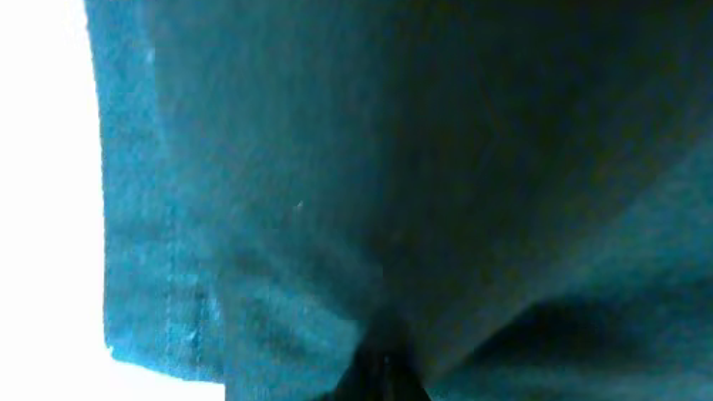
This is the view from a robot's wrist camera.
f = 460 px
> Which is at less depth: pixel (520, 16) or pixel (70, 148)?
Pixel (520, 16)
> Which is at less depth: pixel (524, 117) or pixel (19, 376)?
Pixel (524, 117)
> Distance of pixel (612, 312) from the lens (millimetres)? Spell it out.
One hundred millimetres
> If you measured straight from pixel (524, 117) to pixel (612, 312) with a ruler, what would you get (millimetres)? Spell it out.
Fifty-two millimetres
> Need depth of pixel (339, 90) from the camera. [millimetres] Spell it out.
Eighty-four millimetres
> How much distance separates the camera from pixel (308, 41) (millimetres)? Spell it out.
Eighty millimetres
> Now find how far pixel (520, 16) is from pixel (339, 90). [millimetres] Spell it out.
Thirty-three millimetres
